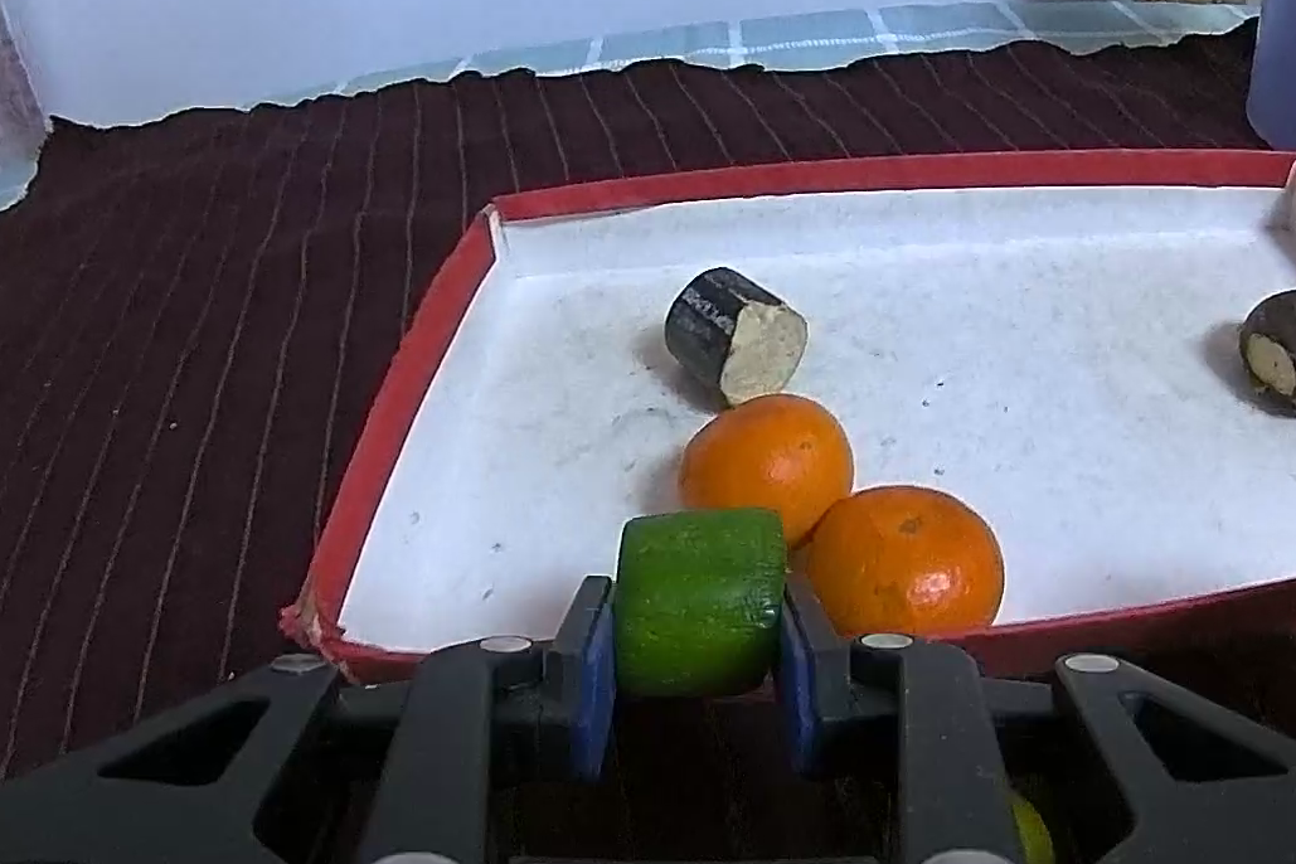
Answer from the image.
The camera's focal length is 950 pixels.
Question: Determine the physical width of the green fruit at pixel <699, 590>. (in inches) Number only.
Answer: 1.0

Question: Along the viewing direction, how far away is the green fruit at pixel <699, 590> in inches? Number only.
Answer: 5.4

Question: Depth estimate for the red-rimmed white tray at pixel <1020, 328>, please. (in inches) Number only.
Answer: 11.5

